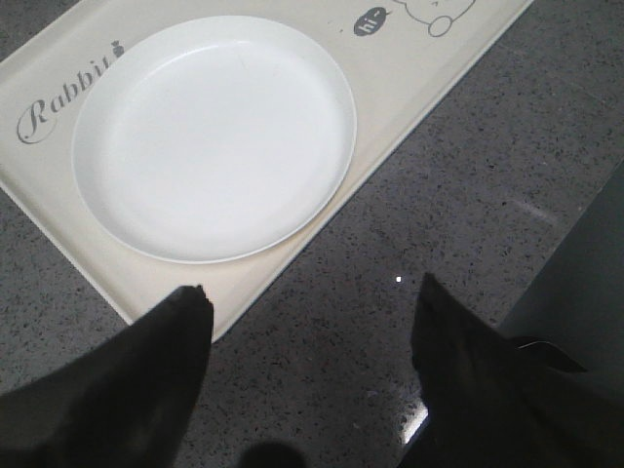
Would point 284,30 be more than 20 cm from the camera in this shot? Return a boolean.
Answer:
true
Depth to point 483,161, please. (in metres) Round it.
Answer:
~0.31 m
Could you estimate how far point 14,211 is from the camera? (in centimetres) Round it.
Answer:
~32 cm
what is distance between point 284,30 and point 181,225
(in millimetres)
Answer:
~153 mm
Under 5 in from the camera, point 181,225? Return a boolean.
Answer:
false
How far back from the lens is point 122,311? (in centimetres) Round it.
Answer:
~27 cm
